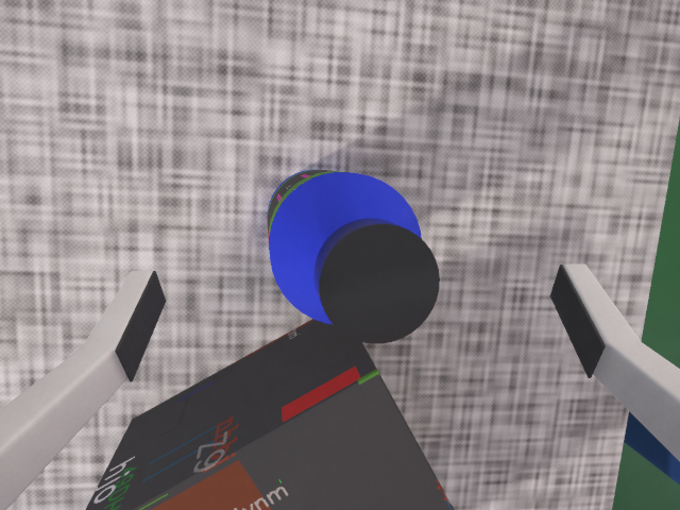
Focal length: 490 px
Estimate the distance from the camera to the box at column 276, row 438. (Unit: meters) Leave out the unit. 0.188
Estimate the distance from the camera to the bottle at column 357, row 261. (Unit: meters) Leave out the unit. 0.118
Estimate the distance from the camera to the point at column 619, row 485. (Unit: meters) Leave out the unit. 1.389
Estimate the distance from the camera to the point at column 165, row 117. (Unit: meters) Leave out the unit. 0.252
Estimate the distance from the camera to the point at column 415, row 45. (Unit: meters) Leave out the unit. 0.264
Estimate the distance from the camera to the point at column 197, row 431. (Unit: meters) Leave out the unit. 0.220
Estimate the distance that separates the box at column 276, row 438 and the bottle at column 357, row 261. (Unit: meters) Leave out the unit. 0.102
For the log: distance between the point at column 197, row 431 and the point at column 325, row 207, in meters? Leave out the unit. 0.134
